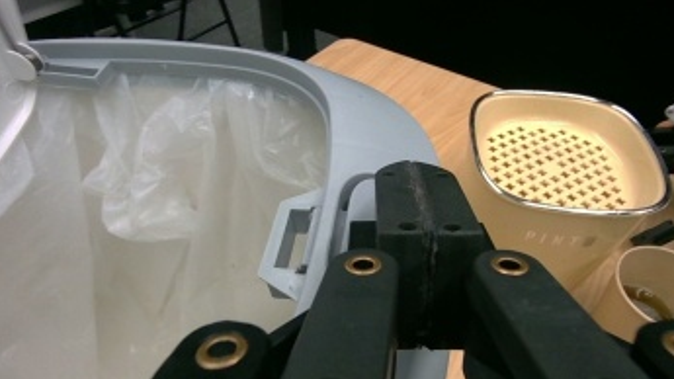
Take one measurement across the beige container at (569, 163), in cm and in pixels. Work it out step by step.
Actual size: about 15.9 cm
Edge pixels: (485, 95), (621, 241)
Size in the image = sqrt((621 - 485)^2 + (241 - 95)^2) = 200 px
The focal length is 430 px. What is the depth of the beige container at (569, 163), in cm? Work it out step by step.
Distance from the camera = focal length * actual size / size in the image = 430 * 15.9 / 200 = 34.2 cm
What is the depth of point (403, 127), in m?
0.144
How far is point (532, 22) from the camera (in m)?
0.850
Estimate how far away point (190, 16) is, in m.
2.058
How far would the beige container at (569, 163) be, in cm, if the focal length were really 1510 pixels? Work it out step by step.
Distance from the camera = focal length * actual size / size in the image = 1510 * 15.9 / 200 = 120.0 cm
